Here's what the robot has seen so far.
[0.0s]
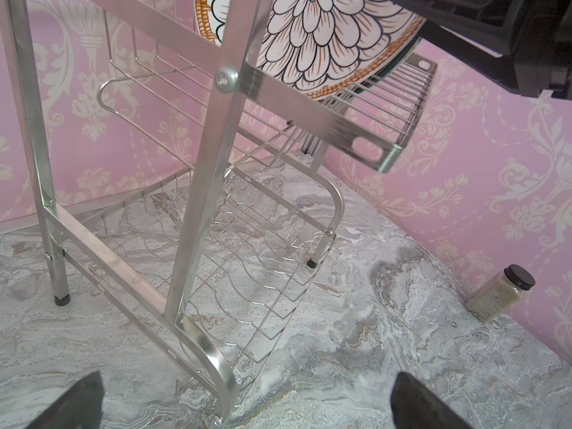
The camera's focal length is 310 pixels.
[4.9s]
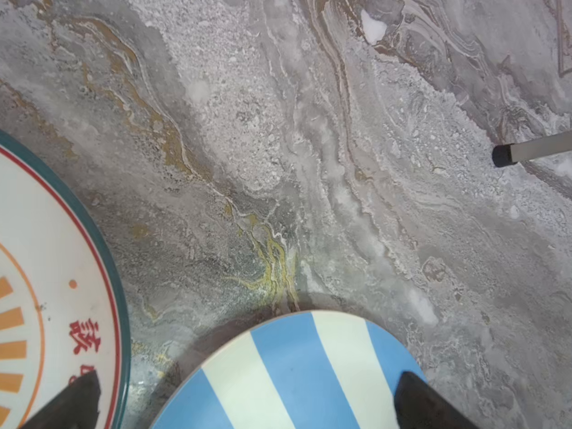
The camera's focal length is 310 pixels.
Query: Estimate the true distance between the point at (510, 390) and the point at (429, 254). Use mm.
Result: Roughly 131 mm.
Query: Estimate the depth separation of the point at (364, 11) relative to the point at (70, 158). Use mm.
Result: Roughly 76 mm.
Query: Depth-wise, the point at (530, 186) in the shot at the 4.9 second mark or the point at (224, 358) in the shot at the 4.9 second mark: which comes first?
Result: The point at (224, 358) in the shot at the 4.9 second mark.
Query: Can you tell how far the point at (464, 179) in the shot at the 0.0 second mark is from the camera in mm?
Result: Roughly 720 mm.
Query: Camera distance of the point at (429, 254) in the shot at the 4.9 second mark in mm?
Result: Roughly 230 mm.
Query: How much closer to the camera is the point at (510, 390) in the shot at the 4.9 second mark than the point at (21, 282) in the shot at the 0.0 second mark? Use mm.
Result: 69 mm.
